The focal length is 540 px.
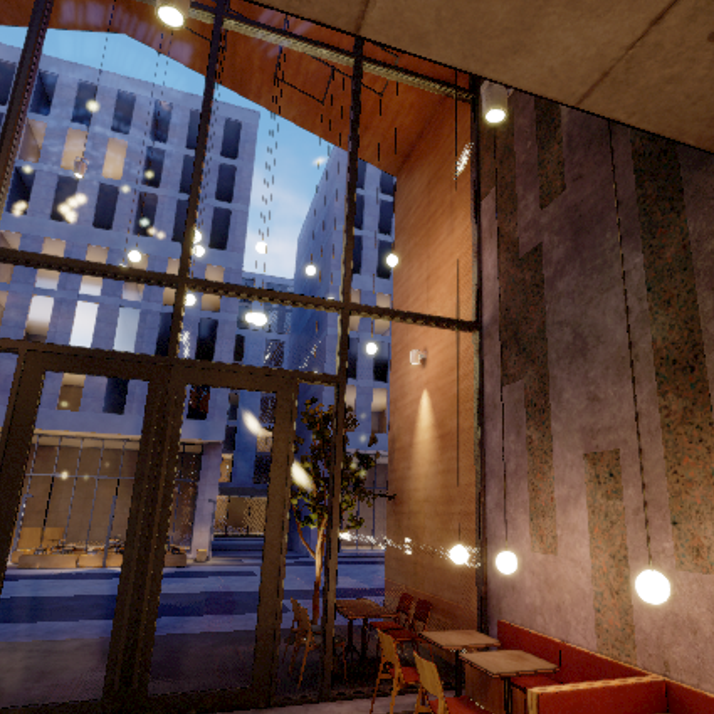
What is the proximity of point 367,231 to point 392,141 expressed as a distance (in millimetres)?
23878

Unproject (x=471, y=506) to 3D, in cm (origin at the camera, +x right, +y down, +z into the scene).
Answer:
(160, 207, 726)

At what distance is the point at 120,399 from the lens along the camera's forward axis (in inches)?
1329

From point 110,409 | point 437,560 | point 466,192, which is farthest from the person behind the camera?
point 110,409

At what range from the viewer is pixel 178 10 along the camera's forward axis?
119 inches

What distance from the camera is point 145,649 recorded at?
554 cm

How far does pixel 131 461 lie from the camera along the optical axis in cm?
3537

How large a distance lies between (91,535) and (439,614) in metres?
31.8

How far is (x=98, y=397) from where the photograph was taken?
28455mm

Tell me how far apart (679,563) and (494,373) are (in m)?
3.49

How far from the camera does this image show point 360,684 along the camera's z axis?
6.40 m

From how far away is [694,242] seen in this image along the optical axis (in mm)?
4177

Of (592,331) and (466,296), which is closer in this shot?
(592,331)

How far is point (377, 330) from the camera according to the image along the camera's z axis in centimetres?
4138

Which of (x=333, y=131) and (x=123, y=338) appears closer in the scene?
(x=333, y=131)

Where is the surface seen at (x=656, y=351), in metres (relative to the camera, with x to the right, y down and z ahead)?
(2.59, -0.04, 4.42)

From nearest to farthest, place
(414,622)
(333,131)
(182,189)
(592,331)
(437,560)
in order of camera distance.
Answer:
(592,331), (414,622), (437,560), (333,131), (182,189)

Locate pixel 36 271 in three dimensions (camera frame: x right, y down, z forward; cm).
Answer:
(-1629, -436, 2927)

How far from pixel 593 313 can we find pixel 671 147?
1.63 metres

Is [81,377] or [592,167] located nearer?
[592,167]

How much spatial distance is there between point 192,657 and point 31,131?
33685 mm

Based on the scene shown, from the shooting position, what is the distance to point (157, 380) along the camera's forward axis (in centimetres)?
625

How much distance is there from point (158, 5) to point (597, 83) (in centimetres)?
257
